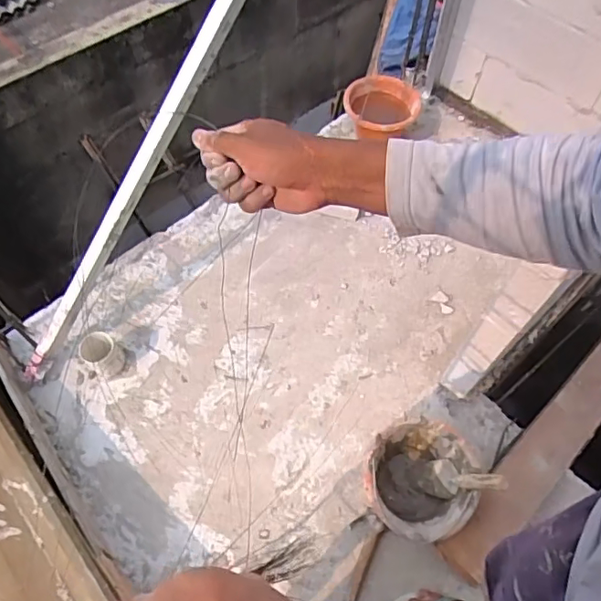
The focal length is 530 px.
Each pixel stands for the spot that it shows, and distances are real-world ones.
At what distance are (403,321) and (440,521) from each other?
582 mm

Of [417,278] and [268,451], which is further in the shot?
[417,278]

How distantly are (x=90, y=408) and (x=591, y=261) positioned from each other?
1.311 metres

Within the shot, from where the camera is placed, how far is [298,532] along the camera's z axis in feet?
4.138

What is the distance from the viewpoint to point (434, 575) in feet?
3.987

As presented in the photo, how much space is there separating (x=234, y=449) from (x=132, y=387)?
33.2 centimetres

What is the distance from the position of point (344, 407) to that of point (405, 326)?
313mm

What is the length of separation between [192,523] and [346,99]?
4.778 feet

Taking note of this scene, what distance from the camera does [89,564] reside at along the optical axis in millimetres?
1105

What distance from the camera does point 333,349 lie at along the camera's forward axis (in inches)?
59.77

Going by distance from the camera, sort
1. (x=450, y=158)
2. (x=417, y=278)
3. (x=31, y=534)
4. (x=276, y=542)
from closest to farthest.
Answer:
(x=450, y=158) → (x=31, y=534) → (x=276, y=542) → (x=417, y=278)

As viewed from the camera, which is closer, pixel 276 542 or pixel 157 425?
pixel 276 542

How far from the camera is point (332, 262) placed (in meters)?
1.666

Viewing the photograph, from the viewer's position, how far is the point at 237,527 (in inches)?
50.25

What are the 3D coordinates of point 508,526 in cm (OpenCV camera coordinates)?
(47.7, 51.9, 122.3)

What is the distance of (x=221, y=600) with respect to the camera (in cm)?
41.1

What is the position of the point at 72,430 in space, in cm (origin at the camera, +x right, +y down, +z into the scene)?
(-59.5, 34.0, 139.0)

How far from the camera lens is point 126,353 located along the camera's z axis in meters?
1.484

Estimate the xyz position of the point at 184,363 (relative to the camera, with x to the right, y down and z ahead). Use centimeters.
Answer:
(-32.4, 17.7, 148.2)

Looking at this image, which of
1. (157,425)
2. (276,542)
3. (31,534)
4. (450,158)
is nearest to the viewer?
(450,158)

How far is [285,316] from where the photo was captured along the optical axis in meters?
1.557

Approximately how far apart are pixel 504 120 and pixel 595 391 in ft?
3.474

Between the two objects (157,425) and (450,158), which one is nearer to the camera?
(450,158)
